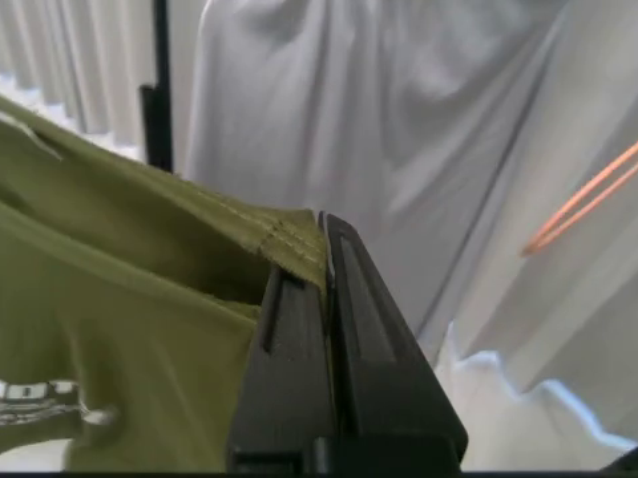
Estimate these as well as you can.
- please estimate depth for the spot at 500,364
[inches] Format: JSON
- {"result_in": 48.2}
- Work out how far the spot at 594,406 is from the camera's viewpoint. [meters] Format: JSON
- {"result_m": 1.152}
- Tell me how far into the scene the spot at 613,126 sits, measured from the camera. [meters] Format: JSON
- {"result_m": 0.839}
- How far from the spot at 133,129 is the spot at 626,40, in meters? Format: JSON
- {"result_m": 1.498}
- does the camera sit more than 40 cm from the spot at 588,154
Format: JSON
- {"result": true}
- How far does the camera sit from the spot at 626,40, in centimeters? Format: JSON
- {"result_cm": 77.3}
